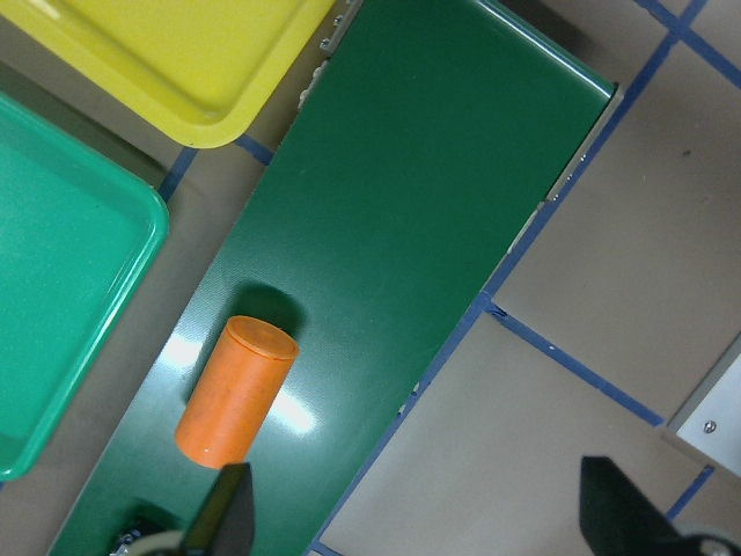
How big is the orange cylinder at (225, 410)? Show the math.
Physical size ≈ 9.2 cm
Edge pixels: (199, 463), (269, 324)
Apparent size = √((269 − 199)² + (463 − 324)²) = 156 px
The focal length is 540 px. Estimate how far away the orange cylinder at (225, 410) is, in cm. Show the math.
Distance = focal length × physical size / apparent size = 540 × 9.2 / 156 = 31.8 cm
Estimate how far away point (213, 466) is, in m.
0.32
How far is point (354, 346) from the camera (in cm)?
33.7
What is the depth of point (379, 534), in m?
0.44
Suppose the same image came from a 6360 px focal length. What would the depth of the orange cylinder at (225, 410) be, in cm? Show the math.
Distance = focal length × physical size / apparent size = 6360 × 9.2 / 156 = 375.1 cm
